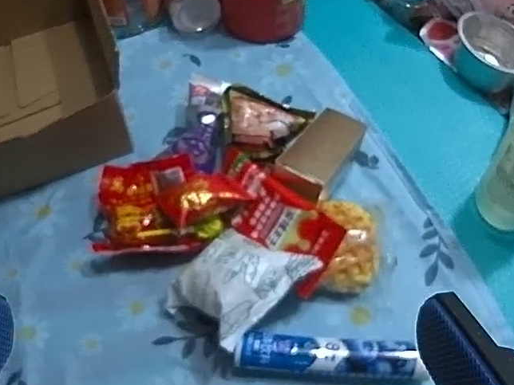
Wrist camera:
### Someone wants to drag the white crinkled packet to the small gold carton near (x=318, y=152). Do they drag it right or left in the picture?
right

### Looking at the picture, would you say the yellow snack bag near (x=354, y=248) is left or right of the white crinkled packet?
right

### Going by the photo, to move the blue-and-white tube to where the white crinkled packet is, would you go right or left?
left

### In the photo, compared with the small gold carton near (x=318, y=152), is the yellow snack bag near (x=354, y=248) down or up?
down

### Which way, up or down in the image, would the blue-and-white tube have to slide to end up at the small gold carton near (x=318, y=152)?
up

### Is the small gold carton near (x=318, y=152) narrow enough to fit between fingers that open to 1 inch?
no

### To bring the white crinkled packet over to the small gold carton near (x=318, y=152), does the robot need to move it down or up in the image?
up

